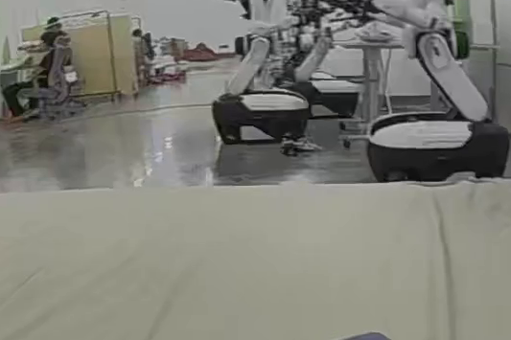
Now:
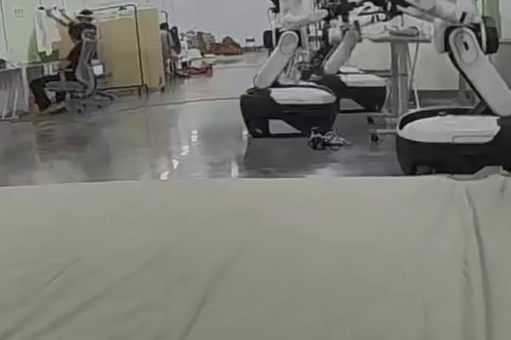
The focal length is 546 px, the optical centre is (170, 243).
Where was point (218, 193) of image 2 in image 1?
[189, 200]
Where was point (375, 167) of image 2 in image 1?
[347, 173]
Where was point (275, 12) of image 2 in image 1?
[247, 19]
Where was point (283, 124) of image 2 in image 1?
[255, 131]
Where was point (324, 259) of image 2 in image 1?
[291, 265]
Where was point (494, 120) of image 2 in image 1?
[465, 125]
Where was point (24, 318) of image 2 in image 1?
out of view
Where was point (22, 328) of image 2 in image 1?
out of view
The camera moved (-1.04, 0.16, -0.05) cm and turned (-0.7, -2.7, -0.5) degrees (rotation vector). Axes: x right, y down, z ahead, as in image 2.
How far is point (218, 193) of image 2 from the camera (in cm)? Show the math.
Same point in image 1: (189, 200)
Lens distortion: small
With the camera's turn undone = (189, 200) rotated by (0.7, 2.7, 0.5) degrees = (215, 193)
Disparity in x = 215 - 218 = -3 px, too small to triangulate
Depth by eye ~ 106.4 cm
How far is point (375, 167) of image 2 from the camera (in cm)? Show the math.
Same point in image 1: (347, 173)
Lens distortion: too large to triangulate
Depth by eye ~ 300.0 cm
